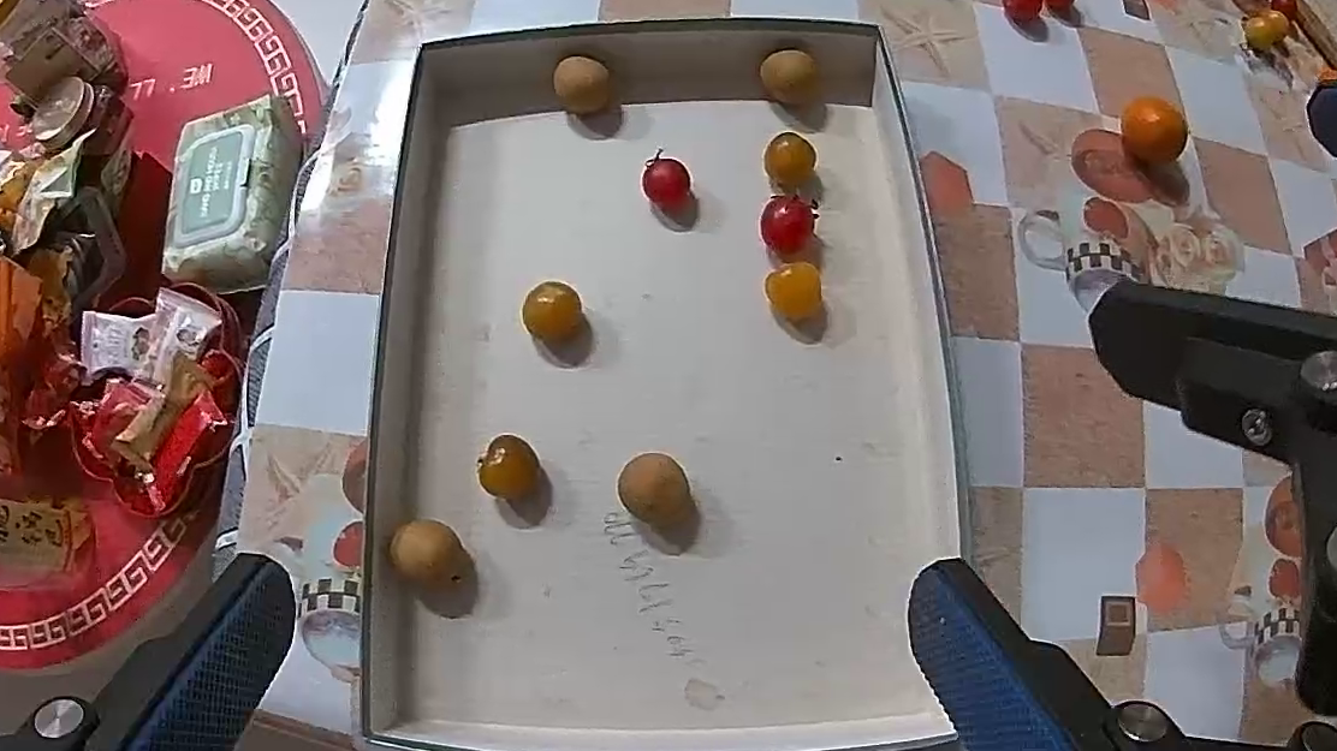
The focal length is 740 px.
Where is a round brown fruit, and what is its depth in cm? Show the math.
Position in the image: (426, 548)
Endpoints: (388, 553), (465, 553)
Size in the image = 465 − 388 = 77 px
True size ≈ 2.8 cm
Depth = focal length × true size ÷ size in the image = 740 × 2.8 ÷ 77 = 26.9 cm
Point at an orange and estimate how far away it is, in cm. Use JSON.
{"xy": [1154, 131], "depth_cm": 27.2}
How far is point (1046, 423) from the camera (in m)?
0.269
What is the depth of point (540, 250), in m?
0.306
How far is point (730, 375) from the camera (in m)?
0.281
